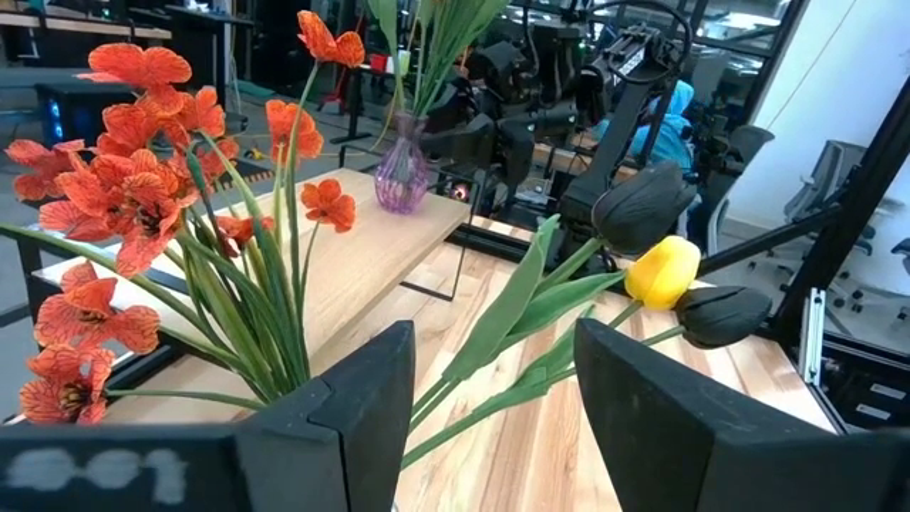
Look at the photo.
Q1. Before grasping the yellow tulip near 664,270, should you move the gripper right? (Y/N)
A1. Y

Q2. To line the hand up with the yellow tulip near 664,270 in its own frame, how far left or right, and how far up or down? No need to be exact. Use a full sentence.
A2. To line the gripper up with the yellow tulip near 664,270 in its own frame, it should move 11 centimetres to the right and 4 centimetres down.

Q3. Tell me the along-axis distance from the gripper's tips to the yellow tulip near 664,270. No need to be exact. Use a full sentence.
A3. In the pointing direction, the distance still to close between the jaws and the yellow tulip near 664,270 is 15 centimetres.

